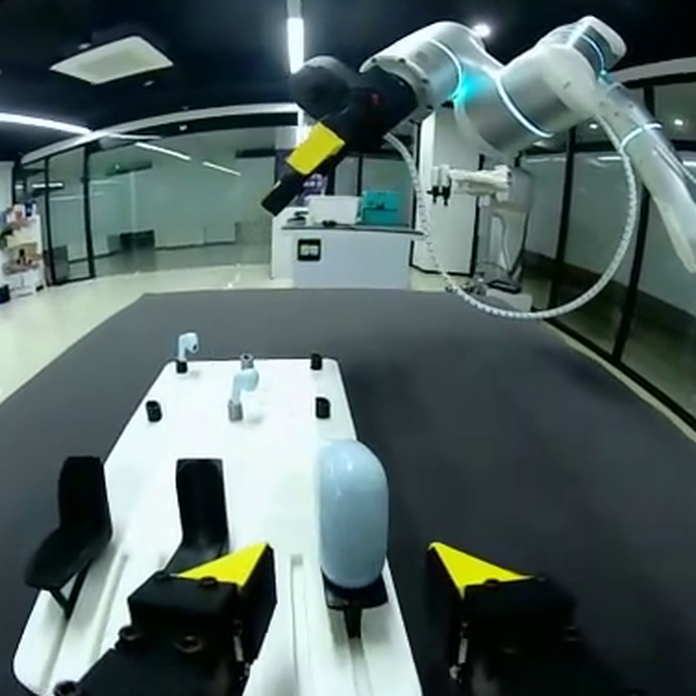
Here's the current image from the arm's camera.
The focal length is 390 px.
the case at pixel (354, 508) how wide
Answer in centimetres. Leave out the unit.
2.1
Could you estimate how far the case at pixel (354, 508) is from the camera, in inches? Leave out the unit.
4.3
